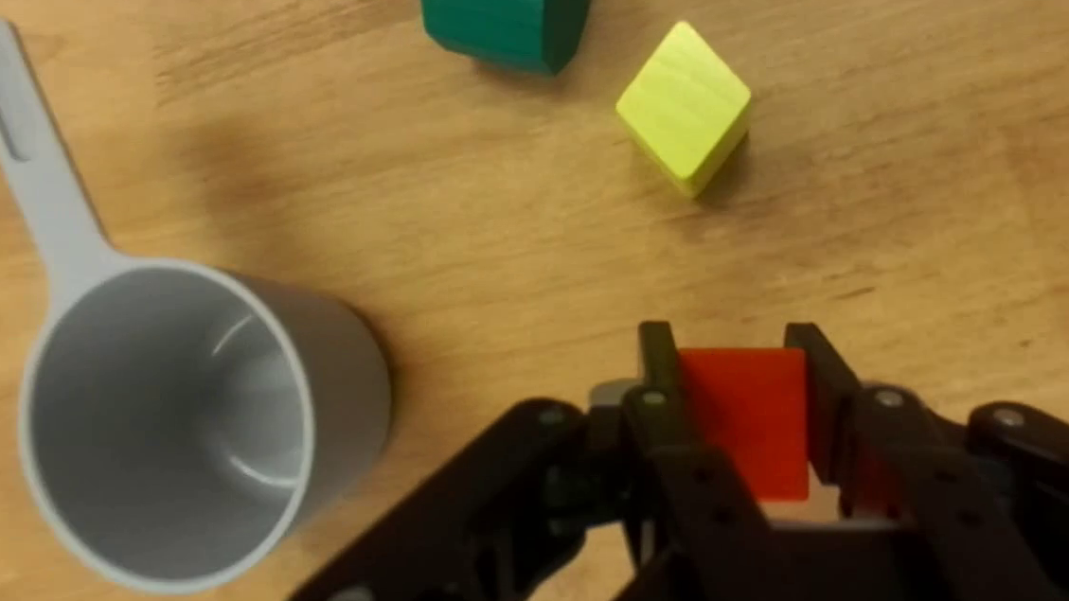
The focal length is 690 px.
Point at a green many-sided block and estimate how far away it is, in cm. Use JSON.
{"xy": [489, 2], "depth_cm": 18.6}
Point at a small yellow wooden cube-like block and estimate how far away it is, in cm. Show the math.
Position in the image: (682, 103)
Endpoints: (646, 150), (729, 67)
Span in the image = √((729 − 646)² + (150 − 67)²) = 117 px
Actual span ≈ 2.9 cm
Distance = focal length × actual span ÷ span in the image = 690 × 2.9 ÷ 117 = 17.1 cm
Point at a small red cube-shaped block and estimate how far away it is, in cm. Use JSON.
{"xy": [761, 410], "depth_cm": 15.1}
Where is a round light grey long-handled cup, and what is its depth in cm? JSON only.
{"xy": [346, 377], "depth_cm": 19.1}
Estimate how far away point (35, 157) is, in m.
0.19
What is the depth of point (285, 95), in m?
0.24
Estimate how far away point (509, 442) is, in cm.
11.2
